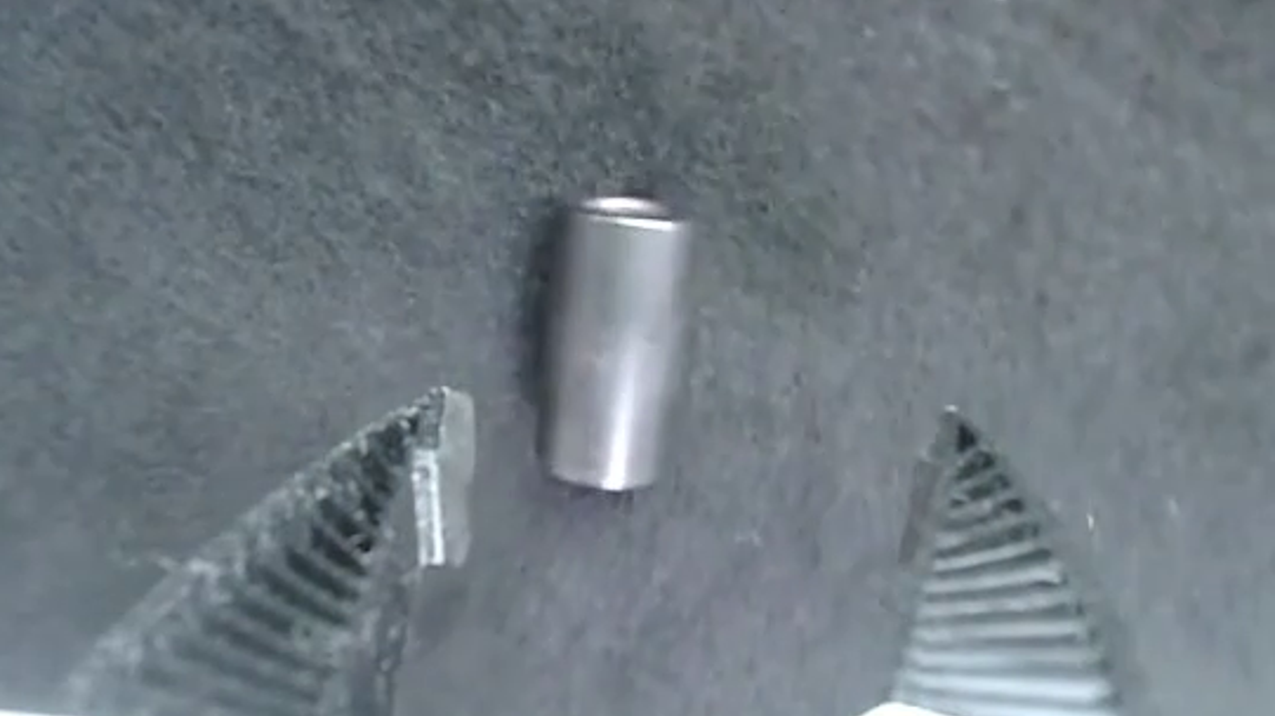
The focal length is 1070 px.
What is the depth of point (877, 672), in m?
0.16
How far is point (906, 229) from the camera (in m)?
0.14
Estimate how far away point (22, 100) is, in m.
0.14
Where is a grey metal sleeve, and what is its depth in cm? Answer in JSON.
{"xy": [616, 340], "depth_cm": 14.7}
